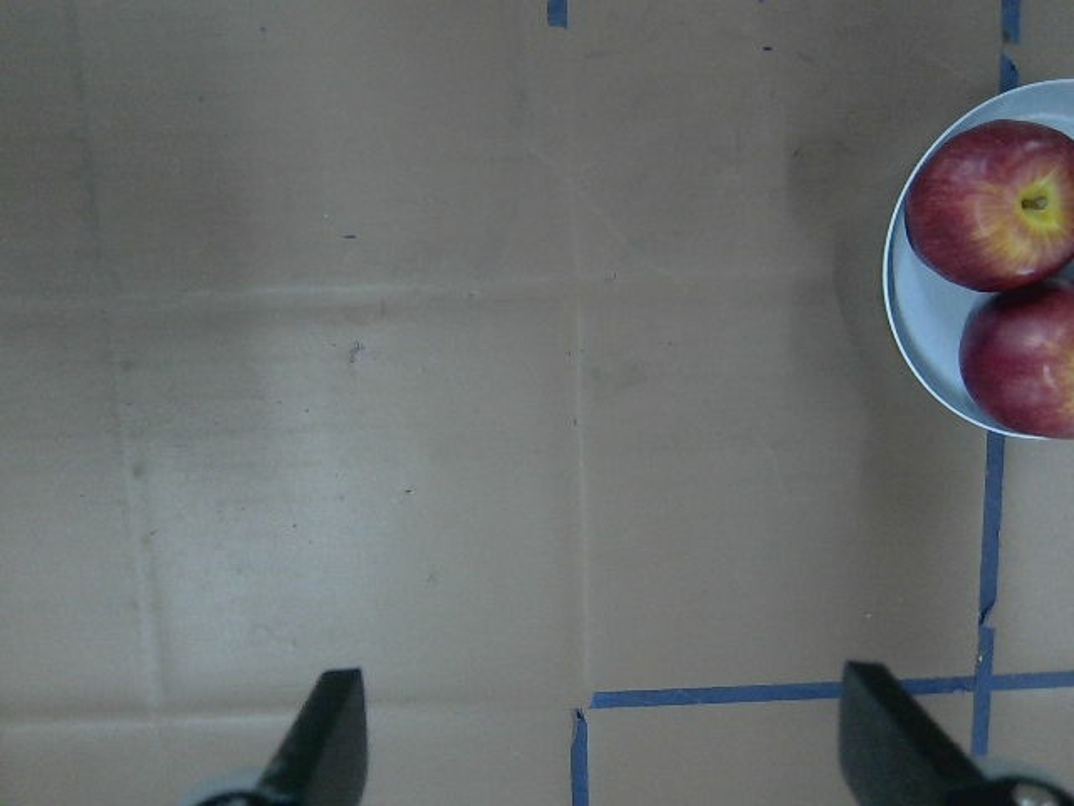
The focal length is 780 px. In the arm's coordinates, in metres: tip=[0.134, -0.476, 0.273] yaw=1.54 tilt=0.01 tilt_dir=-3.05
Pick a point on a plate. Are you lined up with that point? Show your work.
Plate: at (927, 306)
Where the gripper would land: (565, 470)
Offset right in the picture ≈ 0.193 m
Offset up in the picture ≈ 0.085 m
Picture right, in the arm's axes = (cos(yaw), sin(yaw)) = (cos(1.54), sin(1.54)) = (0.031, 1.000)
Picture up, in the arm's axes = (-sin(yaw), cos(yaw)) = (-1.000, 0.031)
Move = offset right × picture right + offset up × picture up = 0.193 × (0.031, 1.000) + 0.085 × (-1.000, 0.031) = (-0.079, 0.196) m
Target = tip + move = (0.134, -0.476) + (-0.079, 0.196) = (0.055, -0.280) m
Length of the move = √((-0.079)² + 0.196²) = 0.211 m
Lined up (within 0.02 m)? 0.211 ≥ 0.02, so no
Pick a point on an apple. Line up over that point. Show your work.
Apple: at (990, 202)
Where the gripper would land: (565, 470)
Offset right in the picture ≈ 0.191 m
Offset up in the picture ≈ 0.129 m
Picture right, in the arm's axes = (cos(yaw), sin(yaw)) = (cos(1.54), sin(1.54)) = (0.031, 1.000)
Picture up, in the arm's axes = (-sin(yaw), cos(yaw)) = (-1.000, 0.031)
Move = offset right × picture right + offset up × picture up = 0.191 × (0.031, 1.000) + 0.129 × (-1.000, 0.031) = (-0.123, 0.195) m
Target = tip + move = (0.134, -0.476) + (-0.123, 0.195) = (0.011, -0.281) m
Length of the move = √((-0.123)² + 0.195²) = 0.231 m
Lined up to begin with (within 0.02 m)? 0.231 ≥ 0.02, so no
